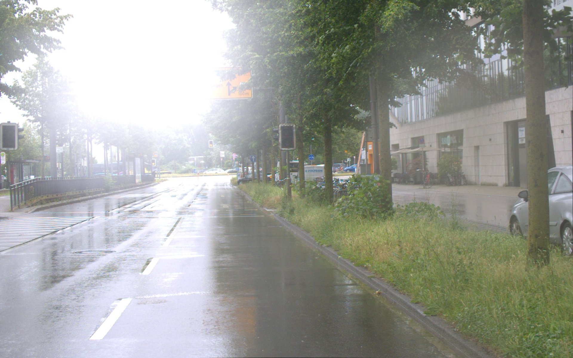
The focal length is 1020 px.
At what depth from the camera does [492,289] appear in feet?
31.8

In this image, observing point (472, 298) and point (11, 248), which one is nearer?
point (472, 298)

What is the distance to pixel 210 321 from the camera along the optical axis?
55.3 metres

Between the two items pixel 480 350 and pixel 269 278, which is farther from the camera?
pixel 269 278

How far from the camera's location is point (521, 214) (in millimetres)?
14788

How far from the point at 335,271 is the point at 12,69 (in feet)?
42.9

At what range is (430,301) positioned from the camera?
10357mm

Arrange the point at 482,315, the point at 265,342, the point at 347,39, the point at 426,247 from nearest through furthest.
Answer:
the point at 482,315, the point at 426,247, the point at 347,39, the point at 265,342

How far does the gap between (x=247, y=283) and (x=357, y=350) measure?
156 ft

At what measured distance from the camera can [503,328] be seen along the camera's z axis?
26.7ft

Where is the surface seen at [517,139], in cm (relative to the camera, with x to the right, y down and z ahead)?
(1318, -204, 5801)

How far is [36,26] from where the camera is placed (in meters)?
28.0

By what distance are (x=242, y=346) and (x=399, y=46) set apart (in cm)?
3724

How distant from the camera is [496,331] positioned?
8251 millimetres

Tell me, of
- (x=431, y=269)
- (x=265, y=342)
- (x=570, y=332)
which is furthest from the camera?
(x=265, y=342)

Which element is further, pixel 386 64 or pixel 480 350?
pixel 386 64

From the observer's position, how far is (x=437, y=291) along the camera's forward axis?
10599mm

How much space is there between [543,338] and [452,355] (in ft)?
5.90

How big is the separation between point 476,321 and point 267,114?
5385 cm

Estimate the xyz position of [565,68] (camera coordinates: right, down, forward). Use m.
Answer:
(3.07, -1.16, 11.19)

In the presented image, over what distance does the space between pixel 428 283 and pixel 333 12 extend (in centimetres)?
1248

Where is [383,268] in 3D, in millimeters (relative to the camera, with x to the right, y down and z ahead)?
(1340, 1252, 13863)

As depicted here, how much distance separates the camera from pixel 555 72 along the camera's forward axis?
439 inches
